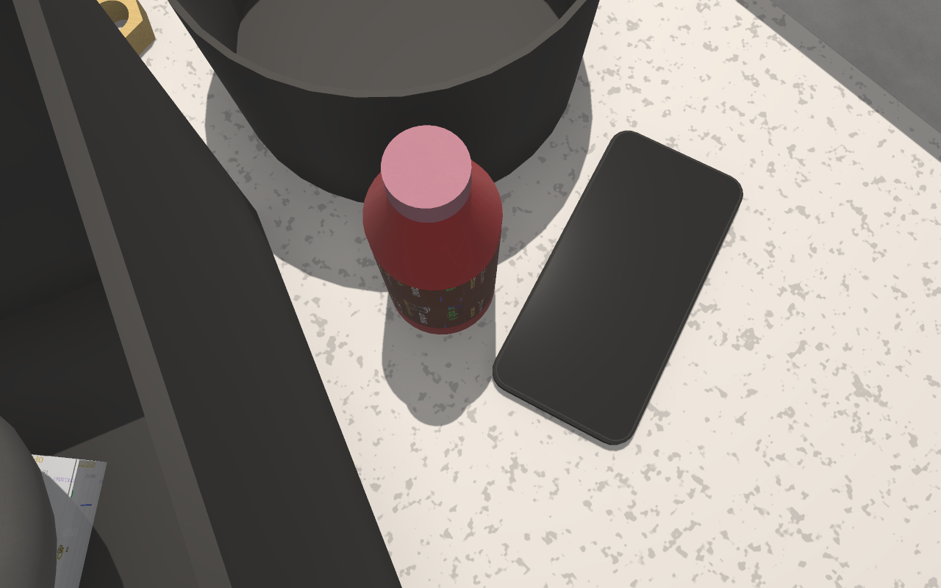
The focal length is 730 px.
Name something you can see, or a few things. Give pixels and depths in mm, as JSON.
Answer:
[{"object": "phone", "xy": [618, 287], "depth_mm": 366}]

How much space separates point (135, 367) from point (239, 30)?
0.320 metres

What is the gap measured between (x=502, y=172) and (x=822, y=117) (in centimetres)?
17.9

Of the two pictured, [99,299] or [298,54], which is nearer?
[99,299]

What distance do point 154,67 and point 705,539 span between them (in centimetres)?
38.0

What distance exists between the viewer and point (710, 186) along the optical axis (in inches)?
14.96

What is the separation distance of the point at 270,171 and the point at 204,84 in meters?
0.066

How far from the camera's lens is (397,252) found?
0.269m

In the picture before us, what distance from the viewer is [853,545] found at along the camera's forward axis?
13.42 inches

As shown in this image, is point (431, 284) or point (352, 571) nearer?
point (352, 571)

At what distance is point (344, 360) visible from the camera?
1.195 ft

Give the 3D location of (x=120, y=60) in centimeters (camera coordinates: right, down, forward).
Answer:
(-10.5, -7.0, 21.9)

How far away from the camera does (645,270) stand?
36.8cm

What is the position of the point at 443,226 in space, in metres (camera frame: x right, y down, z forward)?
(-0.009, -0.024, 0.256)

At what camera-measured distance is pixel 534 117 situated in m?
0.345

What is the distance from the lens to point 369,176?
0.349 m

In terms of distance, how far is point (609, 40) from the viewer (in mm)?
413
